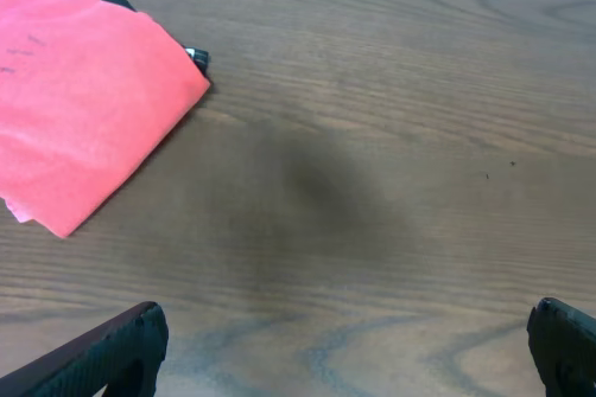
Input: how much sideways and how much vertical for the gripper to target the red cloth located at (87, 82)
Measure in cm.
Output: 21.6 centimeters left, then 1.0 centimeters up.
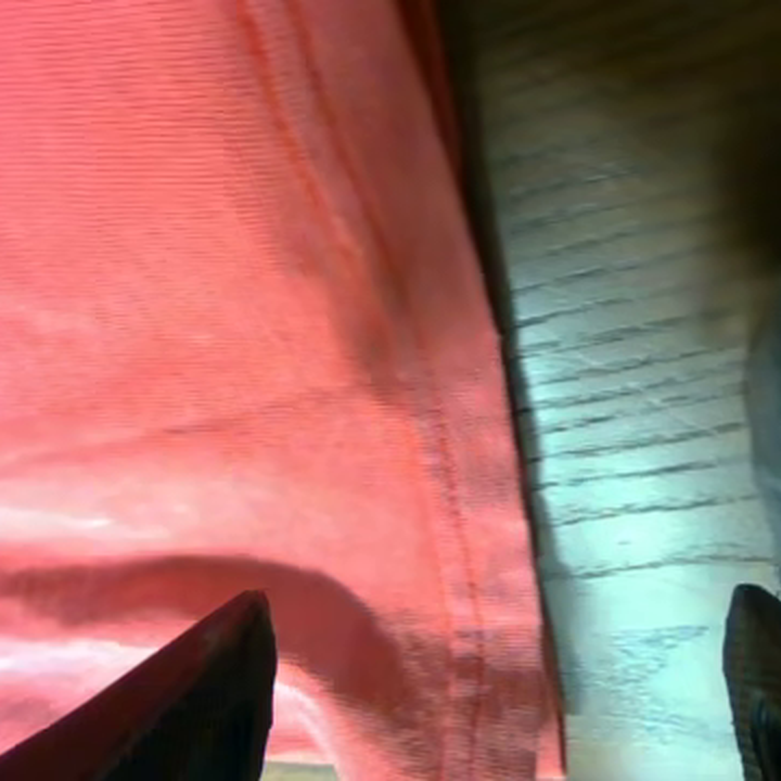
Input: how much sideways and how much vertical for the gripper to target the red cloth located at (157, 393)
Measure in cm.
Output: 6.3 centimeters left, then 1.6 centimeters up.
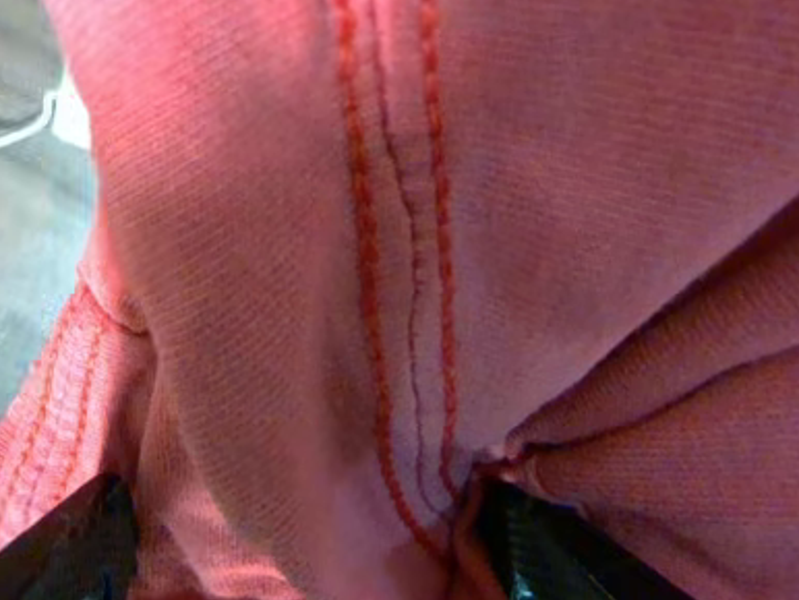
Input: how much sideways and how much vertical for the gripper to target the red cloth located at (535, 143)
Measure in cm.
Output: 2.5 centimeters right, then 5.3 centimeters up.
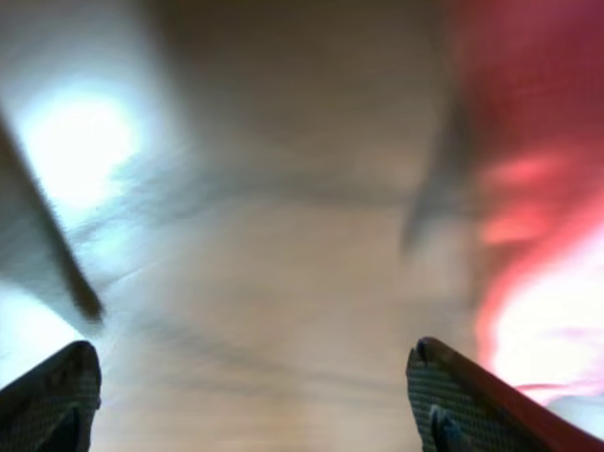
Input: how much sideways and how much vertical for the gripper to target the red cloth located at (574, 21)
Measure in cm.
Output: 5.2 centimeters right, then 6.7 centimeters up.
